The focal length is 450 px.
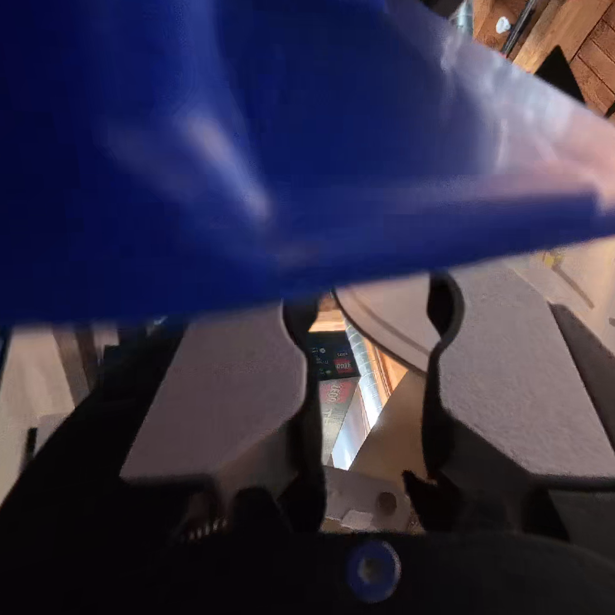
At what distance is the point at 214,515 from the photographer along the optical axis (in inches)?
2.77

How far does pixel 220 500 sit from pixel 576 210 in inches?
2.35

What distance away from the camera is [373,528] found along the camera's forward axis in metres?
0.210

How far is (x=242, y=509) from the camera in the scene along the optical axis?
63 mm

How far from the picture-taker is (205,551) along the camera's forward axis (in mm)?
56

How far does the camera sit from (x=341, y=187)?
2.9cm

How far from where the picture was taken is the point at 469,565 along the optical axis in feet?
0.167

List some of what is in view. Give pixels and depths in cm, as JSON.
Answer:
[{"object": "blurred blue box", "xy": [82, 47], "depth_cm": 2.5}]

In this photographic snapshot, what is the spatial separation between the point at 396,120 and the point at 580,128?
0.092 ft

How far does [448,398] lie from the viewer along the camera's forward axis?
72mm

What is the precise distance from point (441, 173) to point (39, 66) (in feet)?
0.088

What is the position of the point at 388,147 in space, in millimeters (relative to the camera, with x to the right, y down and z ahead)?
(7, -14, 36)

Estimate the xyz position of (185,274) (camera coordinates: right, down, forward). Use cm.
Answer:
(-0.7, -0.2, 2.8)

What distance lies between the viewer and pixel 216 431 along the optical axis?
7.3cm
